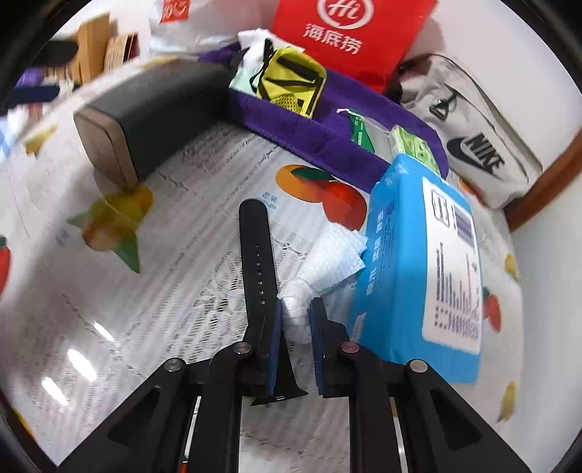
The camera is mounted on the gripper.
the blue pack at (x=418, y=269) or the white tissue at (x=329, y=260) nearer to camera the blue pack
Okay, the surface at (x=384, y=131) versus the surface at (x=213, y=140): which one's closer to the camera? the surface at (x=213, y=140)
Which of the surface at (x=147, y=279) or the surface at (x=386, y=103) is the shorter distance from the camera? the surface at (x=147, y=279)
